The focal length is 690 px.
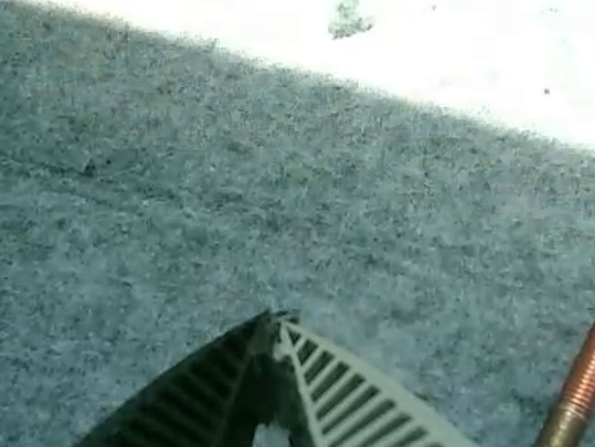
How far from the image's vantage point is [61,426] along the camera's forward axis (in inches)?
7.81

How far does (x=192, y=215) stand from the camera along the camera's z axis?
0.212 meters

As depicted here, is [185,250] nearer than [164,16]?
Yes

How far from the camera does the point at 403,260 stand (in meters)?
0.205

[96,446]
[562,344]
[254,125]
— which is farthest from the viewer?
[254,125]

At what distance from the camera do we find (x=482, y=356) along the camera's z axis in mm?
197

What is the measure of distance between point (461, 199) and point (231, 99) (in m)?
0.079

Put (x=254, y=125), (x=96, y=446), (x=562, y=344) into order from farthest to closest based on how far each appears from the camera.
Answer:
(x=254, y=125) → (x=562, y=344) → (x=96, y=446)

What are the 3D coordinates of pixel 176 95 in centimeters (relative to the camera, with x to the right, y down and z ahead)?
(-3.9, -4.1, 22.2)

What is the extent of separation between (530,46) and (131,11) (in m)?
0.130

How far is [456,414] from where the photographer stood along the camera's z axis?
194 millimetres

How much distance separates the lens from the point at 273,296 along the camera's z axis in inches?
8.05

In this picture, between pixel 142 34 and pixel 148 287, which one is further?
pixel 142 34

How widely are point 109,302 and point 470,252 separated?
0.109 metres

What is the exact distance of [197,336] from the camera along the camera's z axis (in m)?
0.203

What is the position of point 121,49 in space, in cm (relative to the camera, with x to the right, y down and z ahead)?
(-5.8, -5.7, 22.7)

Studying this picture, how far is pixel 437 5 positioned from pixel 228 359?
15.3cm

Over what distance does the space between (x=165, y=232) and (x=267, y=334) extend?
9.2 centimetres

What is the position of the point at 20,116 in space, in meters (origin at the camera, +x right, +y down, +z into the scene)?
(-0.089, -0.034, 0.223)

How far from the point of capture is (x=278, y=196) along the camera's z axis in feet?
0.696

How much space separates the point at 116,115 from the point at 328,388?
0.469 ft

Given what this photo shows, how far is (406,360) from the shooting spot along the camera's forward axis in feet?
0.649
